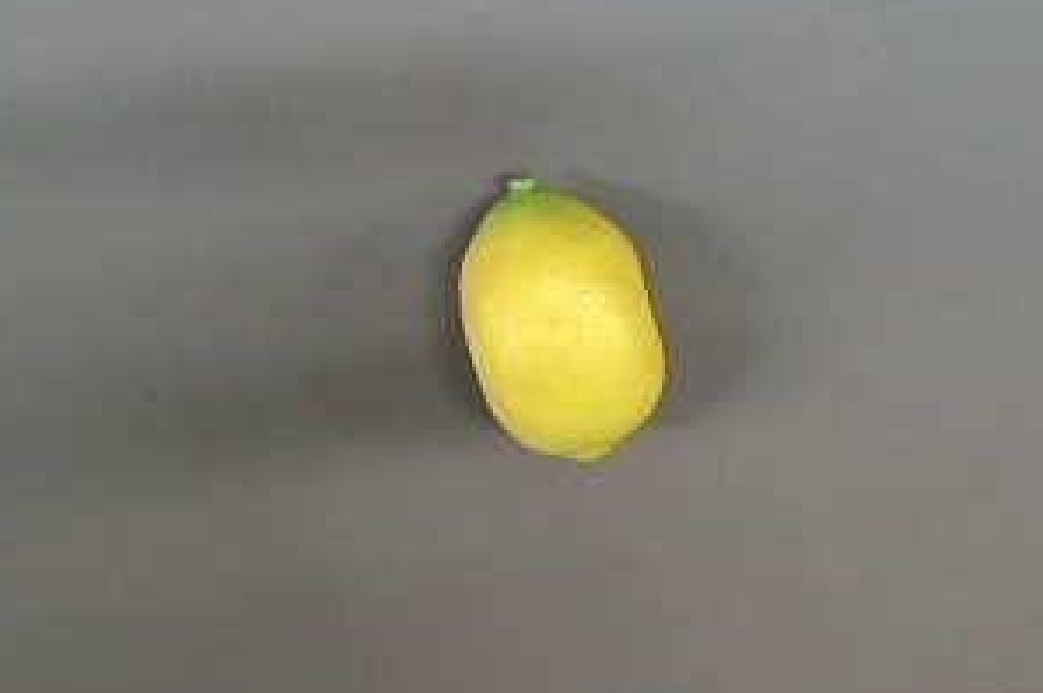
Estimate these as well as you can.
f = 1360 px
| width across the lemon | 5.8 centimetres. |
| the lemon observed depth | 41.4 centimetres. |
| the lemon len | 9.2 centimetres. |
